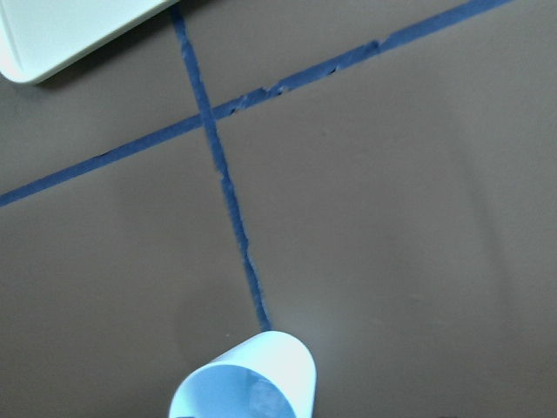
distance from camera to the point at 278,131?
28.6 cm
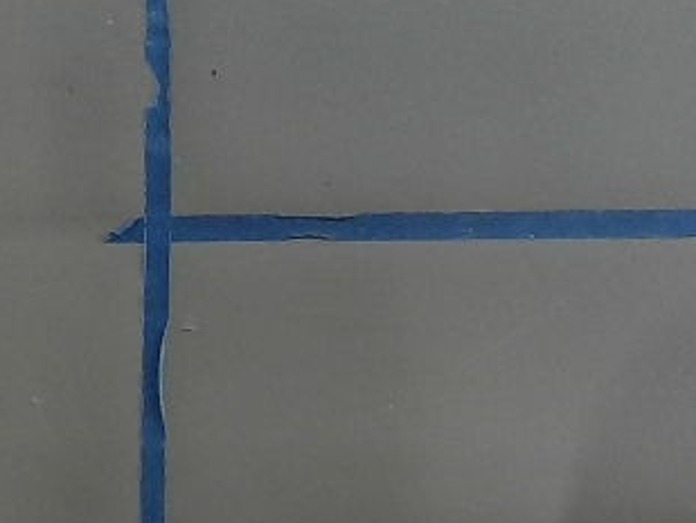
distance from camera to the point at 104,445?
38.2 cm
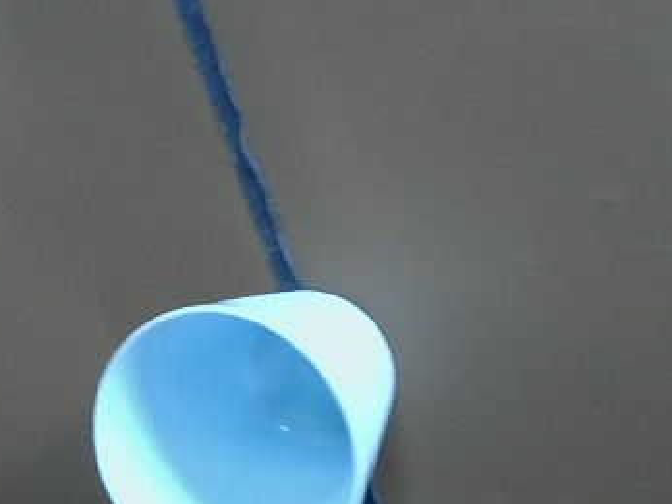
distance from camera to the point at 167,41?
31.2 cm
